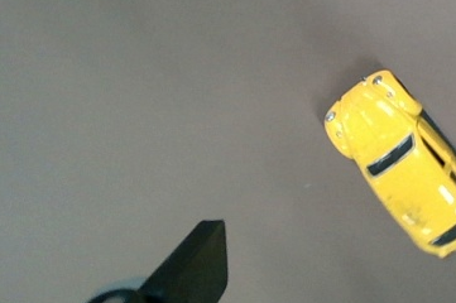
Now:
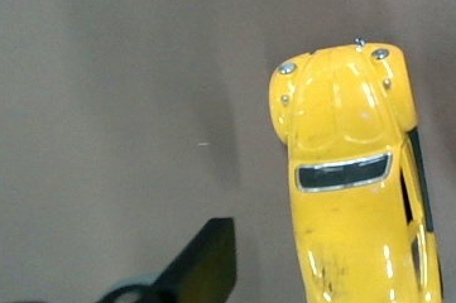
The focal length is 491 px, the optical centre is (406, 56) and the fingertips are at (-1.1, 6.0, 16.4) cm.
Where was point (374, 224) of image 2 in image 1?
[421, 175]
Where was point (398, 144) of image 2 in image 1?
[414, 125]
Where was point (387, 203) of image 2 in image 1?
[423, 161]
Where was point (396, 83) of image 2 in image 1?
[395, 92]
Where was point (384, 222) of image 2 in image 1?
[427, 172]
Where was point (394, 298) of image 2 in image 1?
out of view
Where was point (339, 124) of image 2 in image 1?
[375, 132]
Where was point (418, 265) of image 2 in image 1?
out of view
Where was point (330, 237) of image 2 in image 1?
[402, 194]
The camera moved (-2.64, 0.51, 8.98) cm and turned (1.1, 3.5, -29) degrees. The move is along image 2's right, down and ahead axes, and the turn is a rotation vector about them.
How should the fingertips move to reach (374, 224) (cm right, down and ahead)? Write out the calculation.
Match in image 1: (421, 175)
Lens distortion: small
Corrected for the turn = (421, 175) rotated by (-1.1, -3.5, 29) degrees = (330, 170)
Shift in y = 170 - 224 = -54 px
Pixels from centre = 170 - 56 = 114 px
Depth = (focal length · move down - pixels from centre · move ahead) / shift = (491 · 0.51 - 114 · 8.98) / (-54) = (250.41 - 1023.72) / (-54) = -773.31 / (-54) = 14.3 cm
Right of the camera = (x - centre x) · depth / focal length = (374 - 406) · 14.3 / 491 = -0.9 cm
Down from the camera = (y - centre y) · depth / focal length = (224 - 56) · 14.3 / 491 = 4.9 cm
From the fingertips = (right, down, depth) - fingertips = (-0.9, 4.9, 14.3) - (-1.1, 6.0, 16.4) = (0.2, -1.1, -2.1) cm
Between the fingers? maybe
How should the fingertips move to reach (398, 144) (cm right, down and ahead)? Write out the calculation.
Match in image 1: (414, 125)
Lens distortion: small
Corrected for the turn = (414, 125) rotated by (-1.1, -3.5, 29) degrees = (348, 122)
Shift in x = 348 - 398 = -50 px
Pixels from centre = 348 - 406 = -58 px
Depth = (focal length · move right - pixels from centre · move ahead) / shift = (491 · (-2.64) - (-58) · 8.98) / (-50) = (-1296.24 - (-520.84)) / (-50) = -775.4 / (-50) = 15.5 cm
Right of the camera = (x - centre x) · depth / focal length = (398 - 406) · 15.5 / 491 = -0.3 cm
Down from the camera = (y - centre y) · depth / focal length = (144 - 56) · 15.5 / 491 = 2.8 cm
From the fingertips = (right, down, depth) - fingertips = (-0.3, 2.8, 15.5) - (-1.1, 6.0, 16.4) = (0.8, -3.2, -0.9) cm
Between the fingers? no
